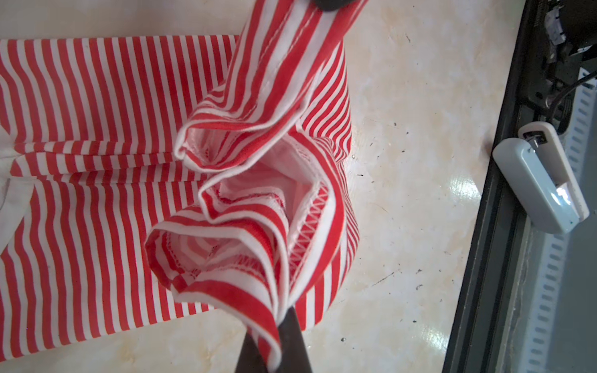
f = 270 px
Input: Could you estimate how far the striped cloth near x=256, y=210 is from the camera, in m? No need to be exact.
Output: 0.09 m.
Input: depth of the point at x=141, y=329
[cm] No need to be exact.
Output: 19 cm.
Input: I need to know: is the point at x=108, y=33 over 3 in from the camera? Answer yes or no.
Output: Yes.
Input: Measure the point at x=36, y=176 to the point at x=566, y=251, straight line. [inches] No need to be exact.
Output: 21 in.
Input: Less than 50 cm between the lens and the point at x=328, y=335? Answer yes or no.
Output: Yes.
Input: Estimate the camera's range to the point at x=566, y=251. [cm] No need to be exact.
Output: 35 cm.
